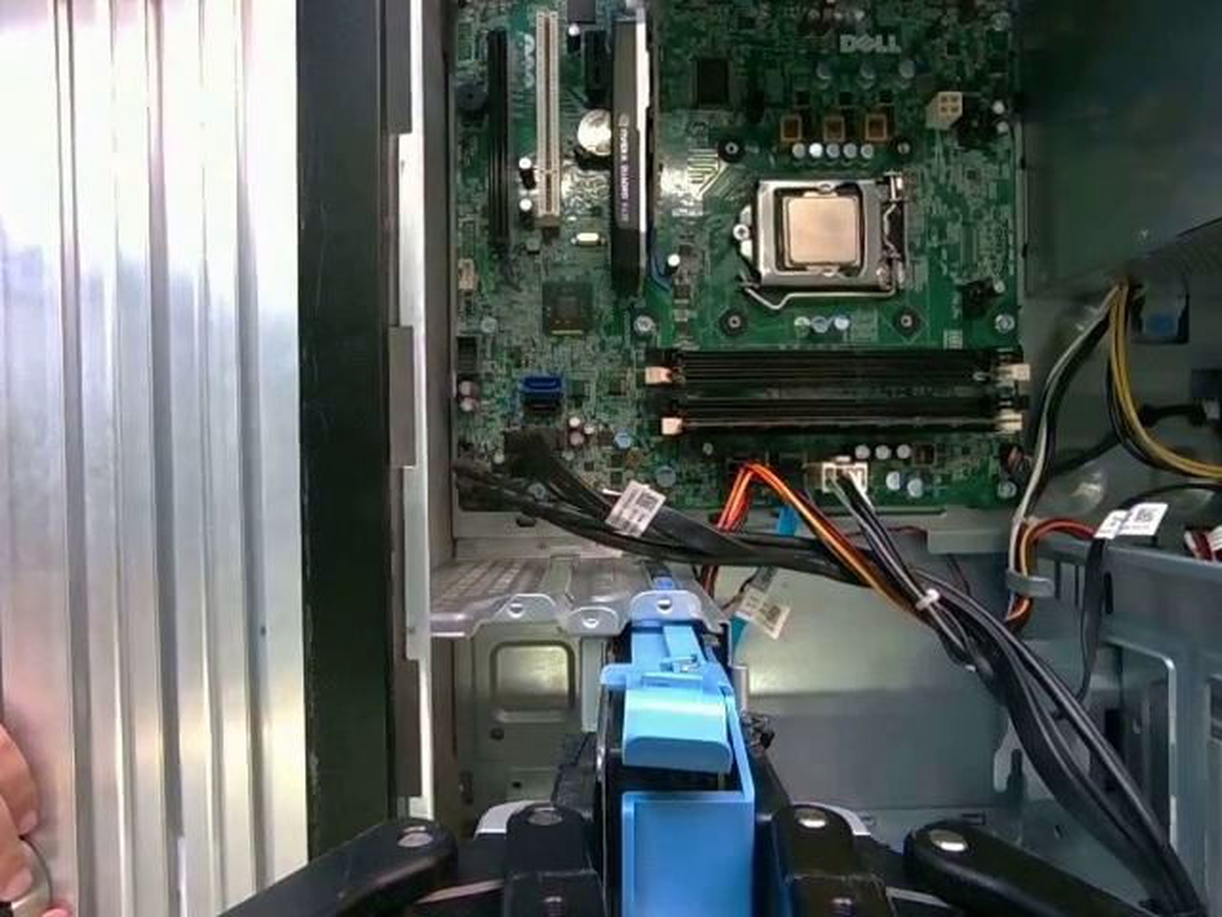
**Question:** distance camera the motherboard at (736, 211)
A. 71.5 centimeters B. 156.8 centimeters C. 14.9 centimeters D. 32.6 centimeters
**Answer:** D. 32.6 centimeters

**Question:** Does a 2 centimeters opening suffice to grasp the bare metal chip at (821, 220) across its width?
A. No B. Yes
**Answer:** A. No

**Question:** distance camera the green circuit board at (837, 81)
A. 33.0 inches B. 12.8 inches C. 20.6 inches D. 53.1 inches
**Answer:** B. 12.8 inches

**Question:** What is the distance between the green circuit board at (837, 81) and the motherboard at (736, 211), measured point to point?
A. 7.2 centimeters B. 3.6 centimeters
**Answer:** A. 7.2 centimeters

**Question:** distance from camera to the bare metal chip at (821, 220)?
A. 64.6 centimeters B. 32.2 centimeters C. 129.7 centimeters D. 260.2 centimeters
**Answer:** B. 32.2 centimeters

